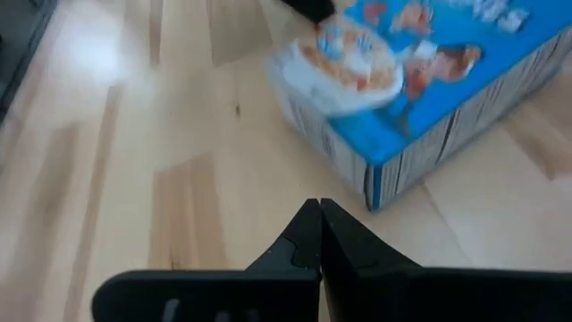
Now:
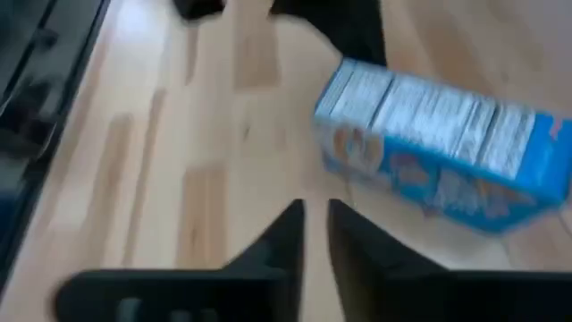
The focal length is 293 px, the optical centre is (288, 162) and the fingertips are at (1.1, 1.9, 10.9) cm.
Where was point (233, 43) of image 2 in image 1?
[208, 16]
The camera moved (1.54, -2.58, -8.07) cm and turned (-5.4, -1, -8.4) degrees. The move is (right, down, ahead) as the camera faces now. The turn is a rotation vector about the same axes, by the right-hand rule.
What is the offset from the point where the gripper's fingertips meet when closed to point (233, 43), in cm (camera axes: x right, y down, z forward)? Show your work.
Match in image 1: (208, 16)
Lens distortion: small
Corrected for the turn = (208, 16) rotated by (5.4, 1, 8.4) degrees = (235, -30)
Parallax in y = -30 − 43 = -73 px
Pixels from centre = -30 − 162 = -192 px
Depth = (focal length × move down − pixels from centre × move ahead) / parallax = (293 × (-2.58) − (-192) × (-8.07)) / (-73) = (-755.94 − 1549.44) / (-73) = -2305.38 / (-73) = 31.6 cm
Right of the camera = (x − centre x) × depth / focal length = (233 − 288) × 31.6 / 293 = -5.9 cm
Down from the camera = (y − centre y) × depth / focal length = (43 − 162) × 31.6 / 293 = -12.8 cm
Offset = (right, down, depth) − fingertips = (-5.9, -12.8, 31.6) − (1.1, 1.9, 10.9) = (-7.0, -14.7, 20.7) cm
Between the fingers? no
